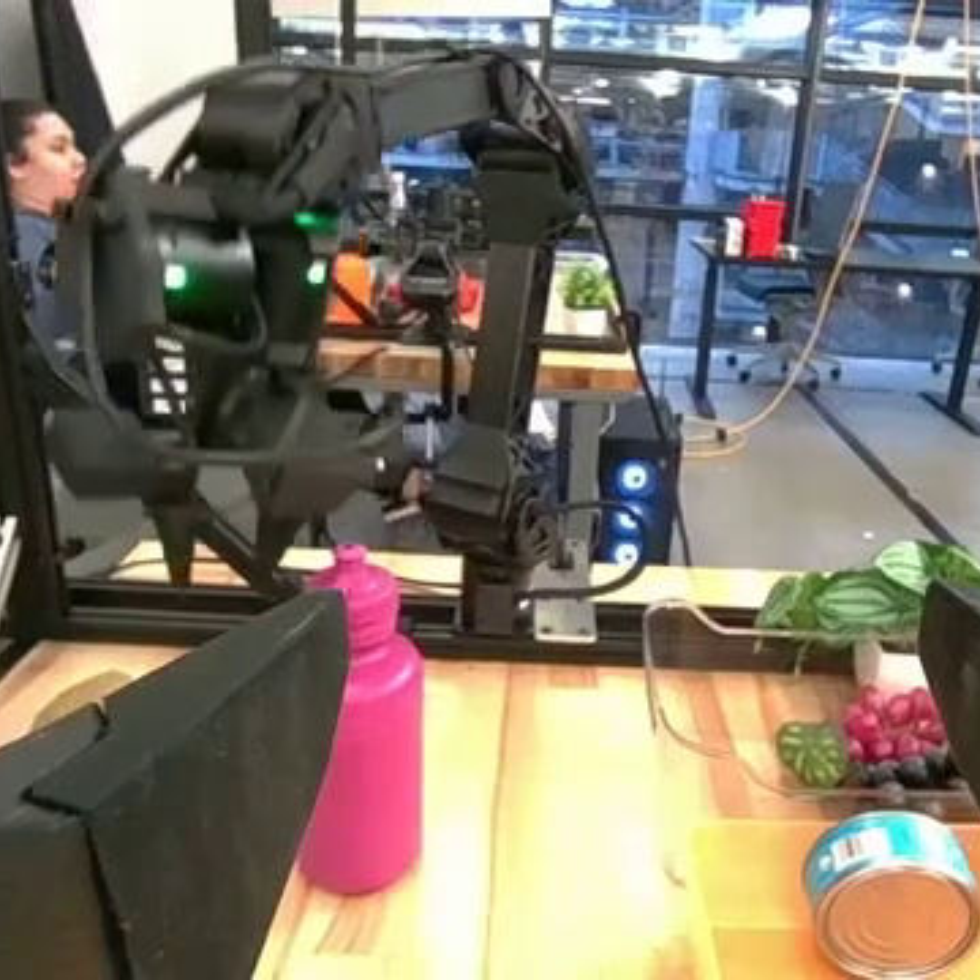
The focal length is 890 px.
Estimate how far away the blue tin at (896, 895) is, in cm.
42.3
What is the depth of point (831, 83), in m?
4.185
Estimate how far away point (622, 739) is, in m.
0.632
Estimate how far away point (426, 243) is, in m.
1.569
